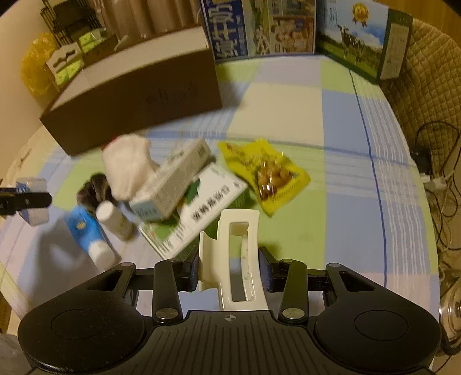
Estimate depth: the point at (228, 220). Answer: 15.0 centimetres
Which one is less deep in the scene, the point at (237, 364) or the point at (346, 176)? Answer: the point at (237, 364)
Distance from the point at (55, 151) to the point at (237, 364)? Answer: 58.0 centimetres
